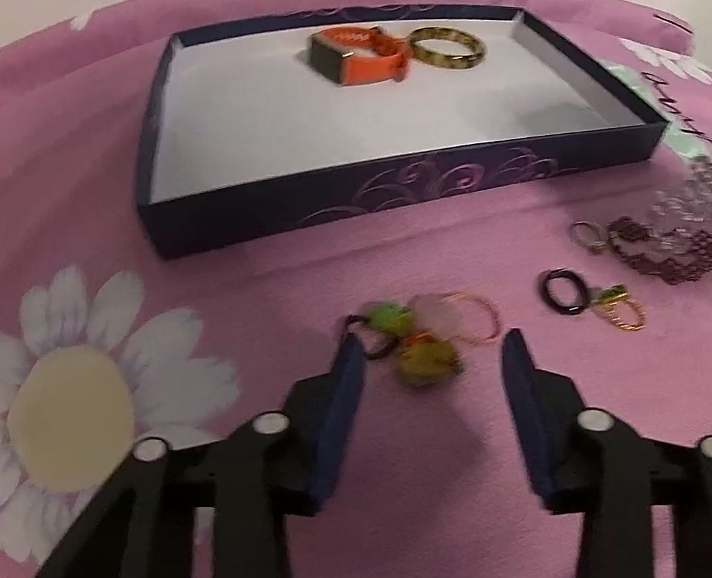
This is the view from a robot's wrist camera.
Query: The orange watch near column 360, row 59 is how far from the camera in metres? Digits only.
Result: 0.226
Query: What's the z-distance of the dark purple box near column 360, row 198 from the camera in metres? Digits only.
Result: 0.174
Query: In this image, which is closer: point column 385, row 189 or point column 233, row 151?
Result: point column 385, row 189
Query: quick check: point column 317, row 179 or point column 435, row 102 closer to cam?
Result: point column 317, row 179
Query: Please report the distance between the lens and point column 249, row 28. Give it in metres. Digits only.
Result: 0.255
